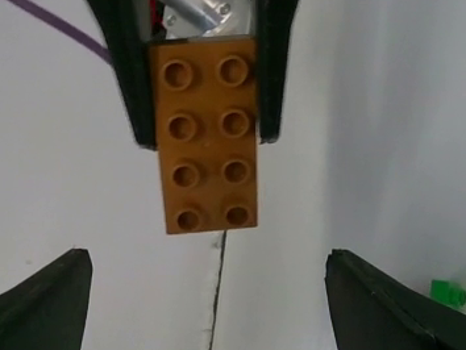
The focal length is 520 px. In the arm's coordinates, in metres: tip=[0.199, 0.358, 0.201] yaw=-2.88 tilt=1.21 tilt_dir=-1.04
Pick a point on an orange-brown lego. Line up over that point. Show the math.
Orange-brown lego: pixel (203, 78)
Spot straight below the gripper: (408, 295)
Error right in the image ≈ 0.005 m, ignoring height (the point only appears left of the landing spot because of the viewpoint)
Error up in the image ≈ 0.053 m
Image right, in the arm's axes = (cos(yaw), sin(yaw)) = (cos(-2.88), sin(-2.88)) = (-0.966, -0.259)
Image up, in the arm's axes = (-sin(yaw), cos(yaw)) = (0.259, -0.966)
Move = error right * image right + error up * image up = 0.005 * (-0.966, -0.259) + 0.053 * (0.259, -0.966) = (0.009, -0.052) m
New position = tip + move = (0.199, 0.358) + (0.009, -0.052) = (0.208, 0.306) m
Distance to move = sqrt(0.009^2 + (-0.052)^2) = 0.053 m
Lined up before the move (within 0.02 m)? 0.053 >= 0.02, so no
